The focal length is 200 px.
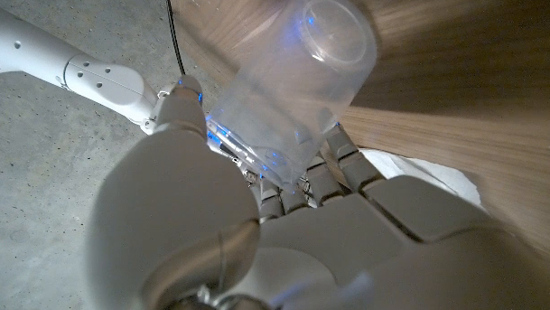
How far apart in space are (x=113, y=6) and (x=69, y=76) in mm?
511

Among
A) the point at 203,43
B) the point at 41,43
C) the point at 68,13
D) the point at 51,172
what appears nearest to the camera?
the point at 41,43

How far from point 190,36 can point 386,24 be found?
42.3 centimetres

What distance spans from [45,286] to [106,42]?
0.87 m

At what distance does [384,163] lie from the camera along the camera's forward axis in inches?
10.19

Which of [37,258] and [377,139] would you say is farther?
[37,258]

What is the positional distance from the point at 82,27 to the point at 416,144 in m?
0.91

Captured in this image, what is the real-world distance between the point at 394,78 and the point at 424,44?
0.03 metres

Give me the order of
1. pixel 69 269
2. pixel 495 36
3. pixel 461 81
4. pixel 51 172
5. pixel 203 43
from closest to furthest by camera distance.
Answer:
pixel 495 36 < pixel 461 81 < pixel 203 43 < pixel 51 172 < pixel 69 269

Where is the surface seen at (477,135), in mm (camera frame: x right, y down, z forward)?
(125, -11, 129)

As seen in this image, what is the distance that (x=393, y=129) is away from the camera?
192 millimetres

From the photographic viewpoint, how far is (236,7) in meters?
0.20

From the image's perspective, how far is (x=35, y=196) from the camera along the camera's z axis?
2.163 ft

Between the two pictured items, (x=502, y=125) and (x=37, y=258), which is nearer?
(x=502, y=125)

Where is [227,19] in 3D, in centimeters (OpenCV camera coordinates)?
(-5.6, -14.4, 23.6)

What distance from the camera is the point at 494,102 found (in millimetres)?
105

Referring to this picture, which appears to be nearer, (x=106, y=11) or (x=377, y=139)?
(x=377, y=139)

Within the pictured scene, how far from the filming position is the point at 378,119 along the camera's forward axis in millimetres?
193

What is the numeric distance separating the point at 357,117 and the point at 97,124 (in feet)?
2.78

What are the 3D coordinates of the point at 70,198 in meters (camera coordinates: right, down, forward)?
(-0.741, 0.145, 0.700)

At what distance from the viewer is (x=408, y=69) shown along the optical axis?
4.83 inches

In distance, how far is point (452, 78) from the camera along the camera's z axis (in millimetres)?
109

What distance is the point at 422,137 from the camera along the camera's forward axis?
0.17 metres
